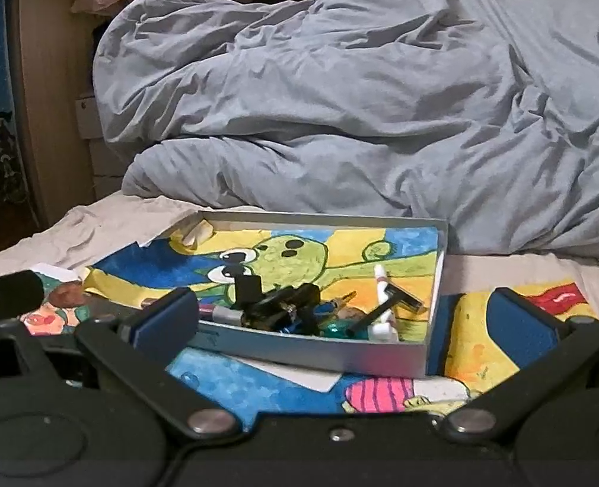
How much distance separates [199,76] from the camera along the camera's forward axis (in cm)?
79.2

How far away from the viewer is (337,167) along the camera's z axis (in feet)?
1.912

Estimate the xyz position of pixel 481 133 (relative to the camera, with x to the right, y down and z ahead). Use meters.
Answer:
(0.250, -0.150, 0.556)

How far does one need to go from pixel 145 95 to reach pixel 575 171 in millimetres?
782

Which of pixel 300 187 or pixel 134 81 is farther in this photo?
pixel 134 81

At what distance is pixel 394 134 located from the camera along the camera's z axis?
0.585 metres

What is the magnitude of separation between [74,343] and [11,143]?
135.4 cm

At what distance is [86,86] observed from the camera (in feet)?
4.367

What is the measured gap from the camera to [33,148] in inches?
45.94

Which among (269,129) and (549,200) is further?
(269,129)

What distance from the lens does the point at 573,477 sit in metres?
0.041

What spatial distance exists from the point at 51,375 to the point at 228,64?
31.17 inches

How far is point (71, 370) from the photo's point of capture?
0.087m

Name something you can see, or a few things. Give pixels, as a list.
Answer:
- shallow silver tin tray (325, 352)

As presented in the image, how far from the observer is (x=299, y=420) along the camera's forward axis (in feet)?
0.204

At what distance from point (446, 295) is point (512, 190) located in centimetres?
16.4

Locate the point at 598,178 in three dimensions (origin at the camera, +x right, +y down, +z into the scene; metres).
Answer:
(0.353, -0.070, 0.431)

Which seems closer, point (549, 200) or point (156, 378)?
point (156, 378)
